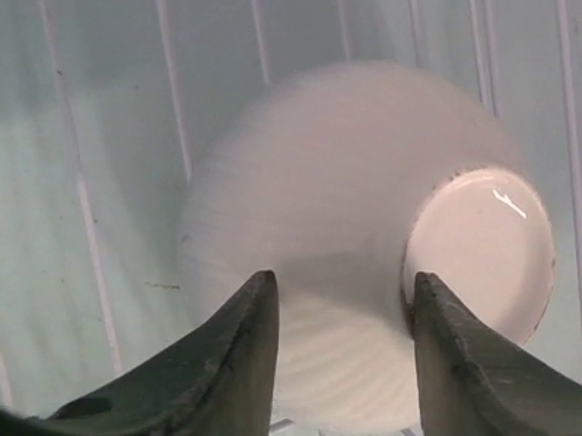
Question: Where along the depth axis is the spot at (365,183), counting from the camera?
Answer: 147 millimetres

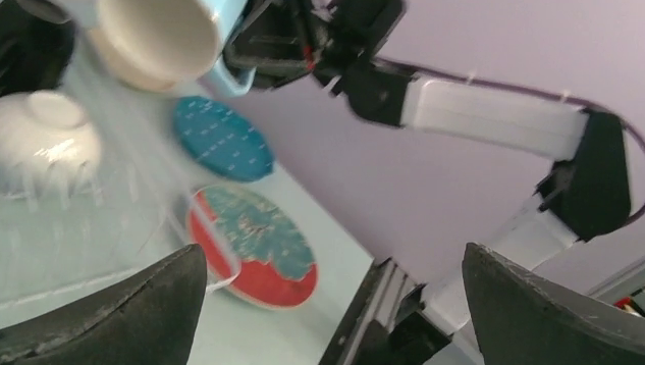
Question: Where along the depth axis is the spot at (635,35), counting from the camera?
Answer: 653 millimetres

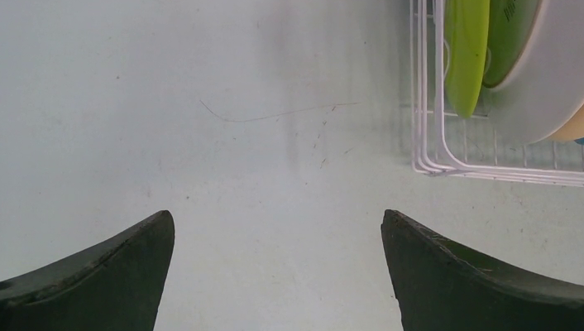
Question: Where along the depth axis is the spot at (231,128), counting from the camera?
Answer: 365 millimetres

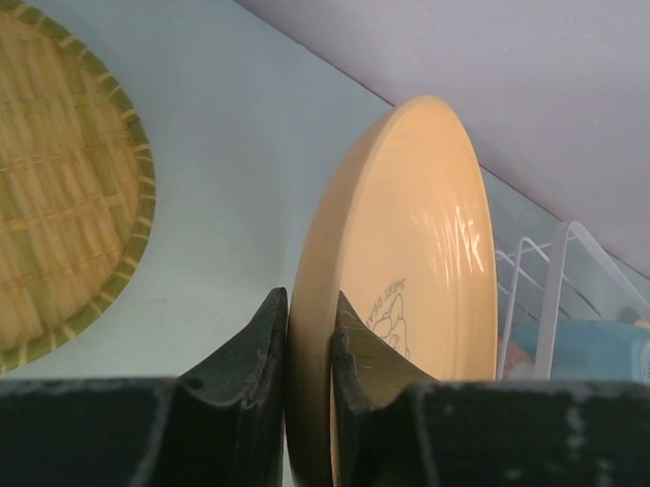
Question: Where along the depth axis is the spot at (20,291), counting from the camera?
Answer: 198 millimetres

